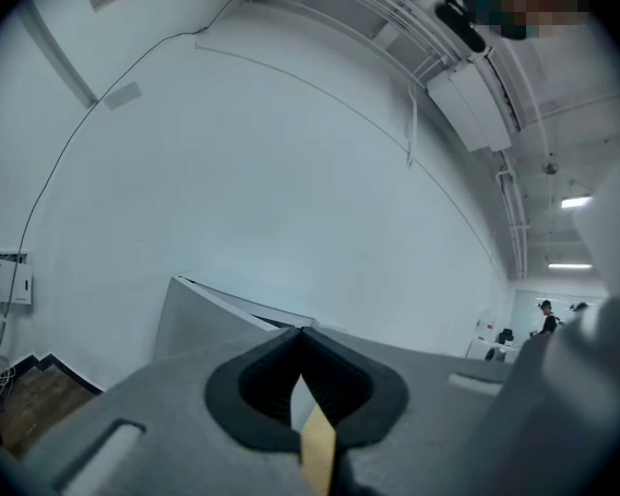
range to the spot at [311, 276] ... 0.728 m.
camera-to-spot at [372, 335] distance ... 0.865 m.
camera depth of the spot at [444, 176] ... 1.290 m.
